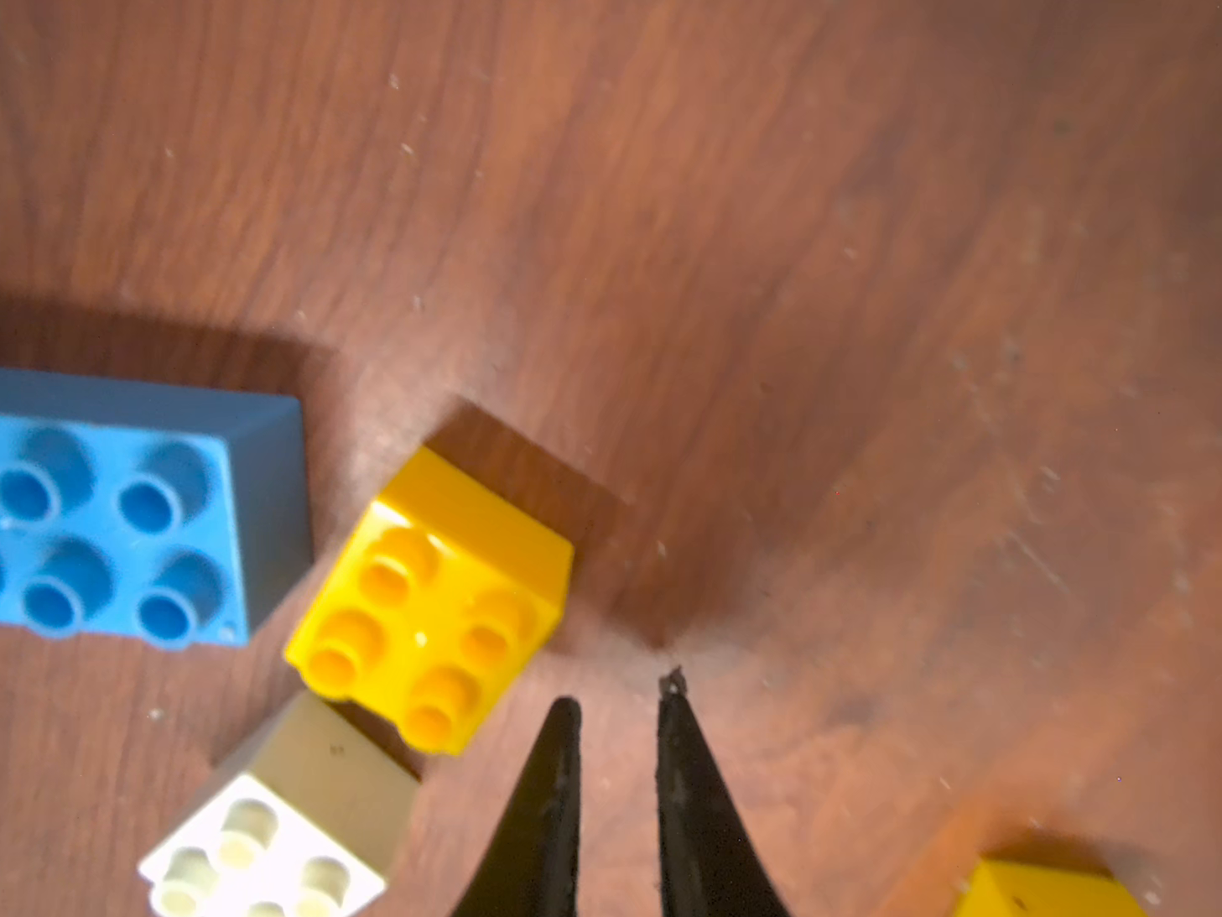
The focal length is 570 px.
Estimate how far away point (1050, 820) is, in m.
0.12
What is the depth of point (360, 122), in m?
0.08
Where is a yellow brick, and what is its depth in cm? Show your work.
Location: (439, 596)
Opposite edges: (344, 552), (523, 668)
Size in pixels = √((523 − 344)² + (668 − 552)²) = 213 px
True size ≈ 3.0 cm
Depth = focal length × true size ÷ size in pixels = 570 × 3.0 ÷ 213 = 8.0 cm
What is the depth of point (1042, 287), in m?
0.09
